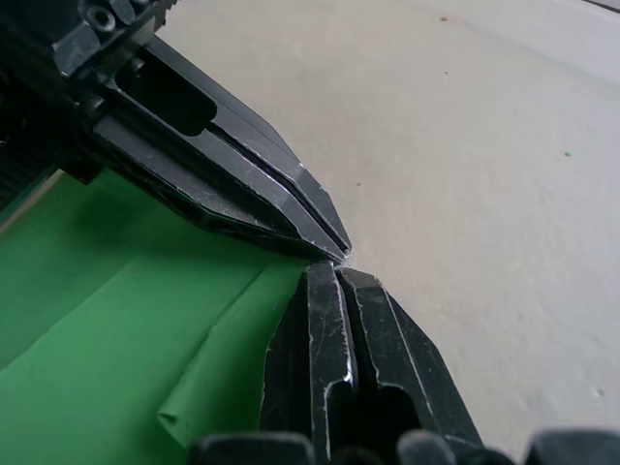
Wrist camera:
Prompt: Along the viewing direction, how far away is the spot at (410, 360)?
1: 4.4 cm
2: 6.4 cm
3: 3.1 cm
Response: 2

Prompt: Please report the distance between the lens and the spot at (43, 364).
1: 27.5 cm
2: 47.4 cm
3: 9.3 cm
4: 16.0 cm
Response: 3

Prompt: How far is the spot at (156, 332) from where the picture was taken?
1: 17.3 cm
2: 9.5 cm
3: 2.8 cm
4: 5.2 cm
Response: 2

